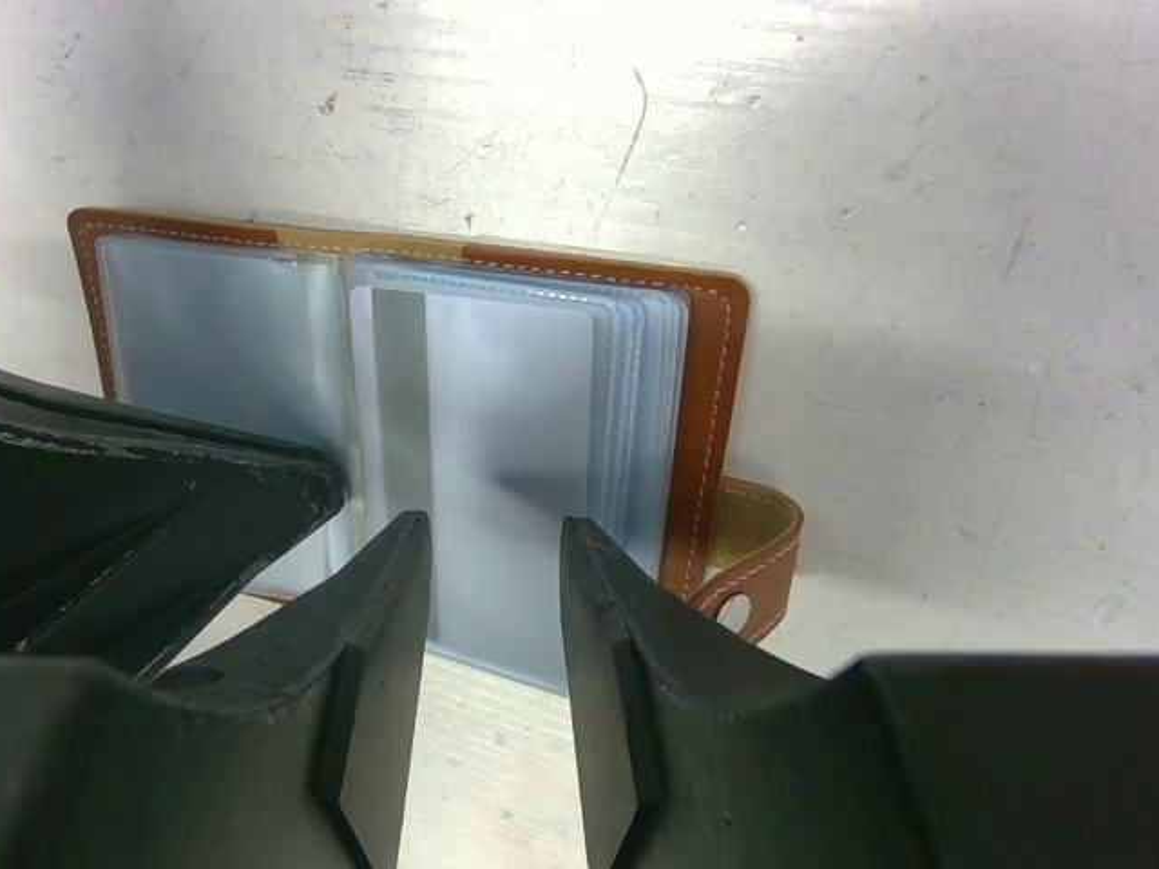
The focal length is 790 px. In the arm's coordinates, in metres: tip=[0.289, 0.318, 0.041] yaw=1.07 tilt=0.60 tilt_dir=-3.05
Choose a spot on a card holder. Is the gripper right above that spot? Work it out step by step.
Card holder: at (506, 379)
Where the gripper would land: (526, 486)
Error right in the image ≈ -0.004 m
Error up in the image ≈ 0.023 m
Image right, in the arm's axes = (cos(yaw), sin(yaw)) = (cos(1.07), sin(1.07)) = (0.480, 0.877)
Image up, in the arm's axes = (-sin(yaw), cos(yaw)) = (-0.877, 0.480)
Move = error right × image right + error up × image up = -0.004 × (0.480, 0.877) + 0.023 × (-0.877, 0.480) = (-0.022, 0.008) m
Goal = tip + move = (0.289, 0.318) + (-0.022, 0.008) = (0.267, 0.326) m
Length of the move = √((-0.022)² + 0.008²) = 0.023 m
Lined up (within 0.02 m)? 0.023 ≥ 0.02, so no
